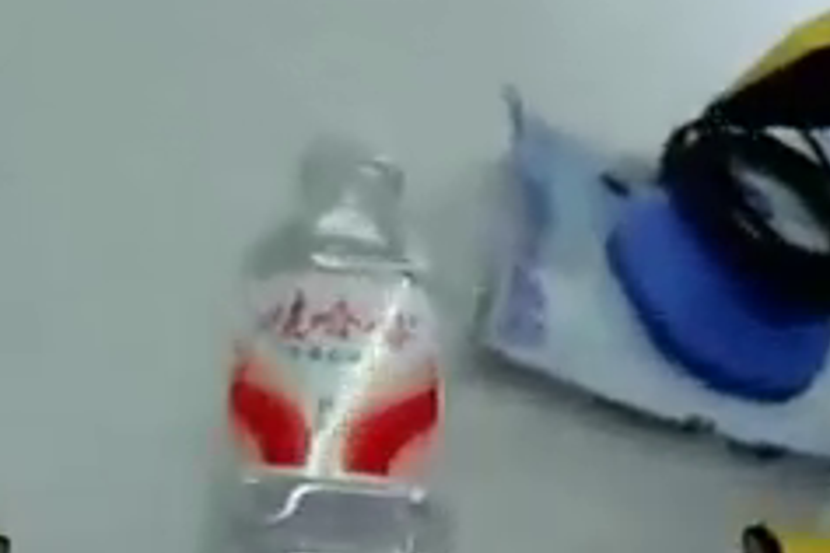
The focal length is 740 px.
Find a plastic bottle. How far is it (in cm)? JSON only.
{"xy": [320, 519], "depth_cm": 14.0}
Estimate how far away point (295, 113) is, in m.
0.275
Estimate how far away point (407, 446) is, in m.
0.151
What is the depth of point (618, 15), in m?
0.364
